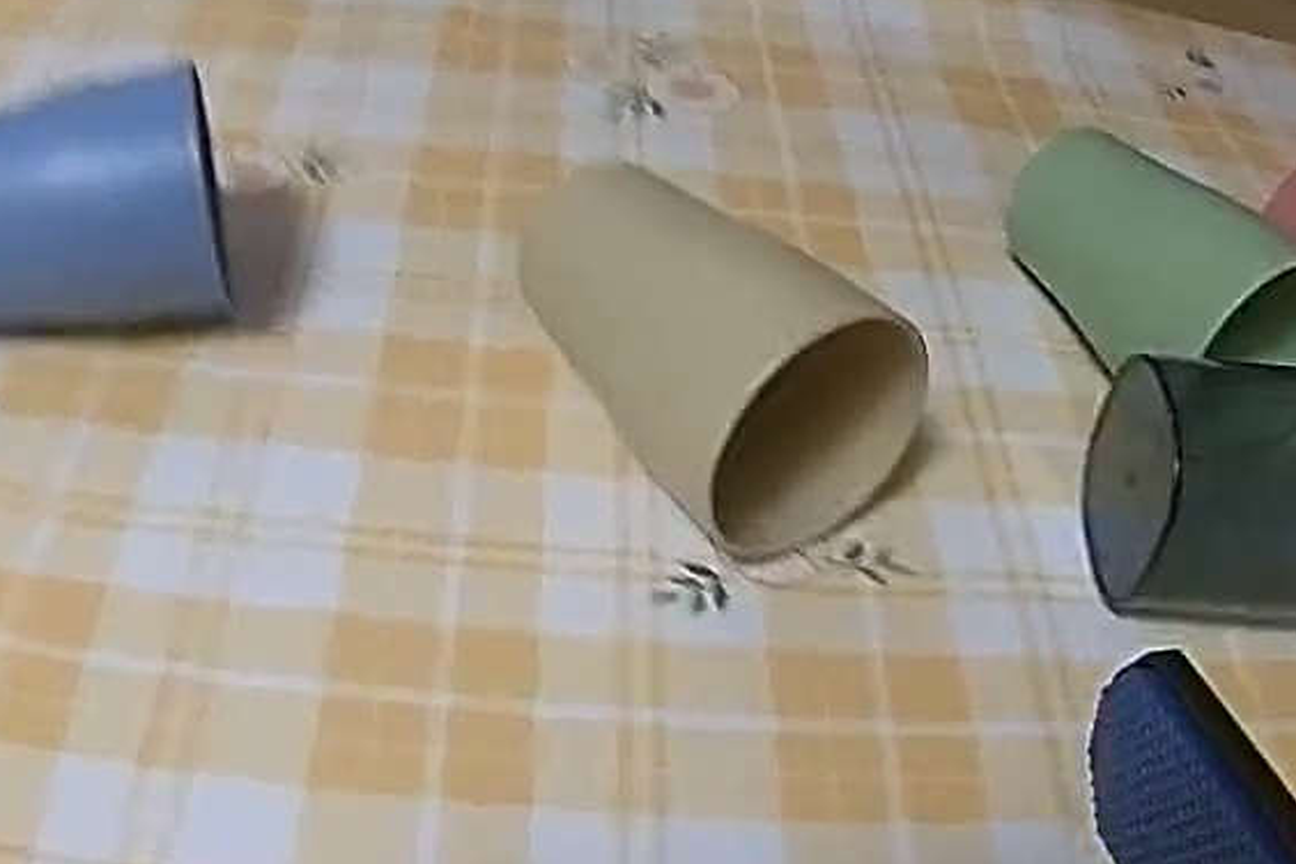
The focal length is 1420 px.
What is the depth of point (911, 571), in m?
0.356
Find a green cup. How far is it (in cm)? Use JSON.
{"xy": [1163, 256], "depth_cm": 38.6}
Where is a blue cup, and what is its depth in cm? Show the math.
Location: (37, 237)
Edges: (6, 105), (68, 336)
Size in the image = √((68 - 6)² + (336 - 105)²) = 239 px
Physical size ≈ 6.7 cm
Depth = focal length · physical size / size in the image = 1420 · 6.7 / 239 = 39.8 cm
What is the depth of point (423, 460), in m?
0.376
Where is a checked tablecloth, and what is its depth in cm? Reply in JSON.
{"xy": [297, 807], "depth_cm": 28.8}
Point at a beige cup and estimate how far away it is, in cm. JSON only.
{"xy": [722, 387], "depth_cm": 32.4}
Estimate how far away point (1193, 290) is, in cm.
37.2
